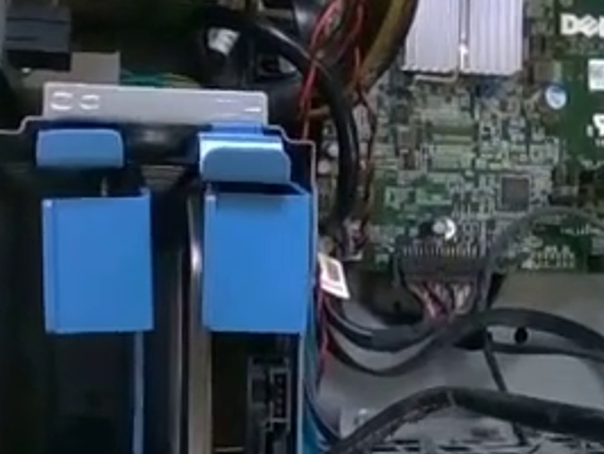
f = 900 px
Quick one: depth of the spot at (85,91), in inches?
roughly 6.8in
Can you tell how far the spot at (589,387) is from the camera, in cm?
roughly 35.4cm
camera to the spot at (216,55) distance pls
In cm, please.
roughly 27.3cm
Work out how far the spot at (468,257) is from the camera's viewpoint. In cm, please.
roughly 33.2cm
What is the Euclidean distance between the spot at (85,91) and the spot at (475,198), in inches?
roughly 7.7in
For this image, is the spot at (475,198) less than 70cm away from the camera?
yes
